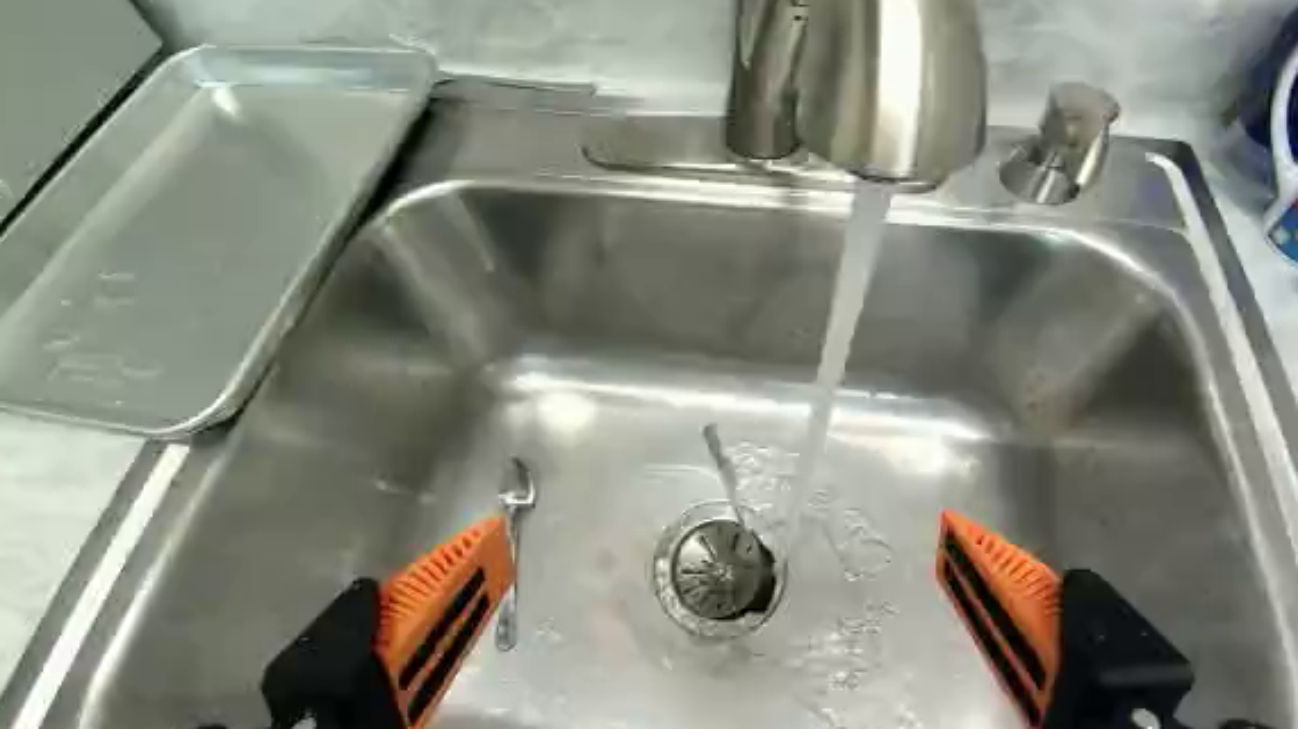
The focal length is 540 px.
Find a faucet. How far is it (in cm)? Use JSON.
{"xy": [859, 39], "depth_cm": 13.9}
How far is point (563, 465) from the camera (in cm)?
50.6
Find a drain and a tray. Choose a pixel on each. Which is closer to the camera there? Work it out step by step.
Drain: pixel (716, 579), depth ≈ 47.2 cm
Tray: pixel (135, 301), depth ≈ 33.9 cm
Depths: 33.9 < 47.2
Closer to the camera: tray
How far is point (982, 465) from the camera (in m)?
0.487
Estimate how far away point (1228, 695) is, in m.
0.261
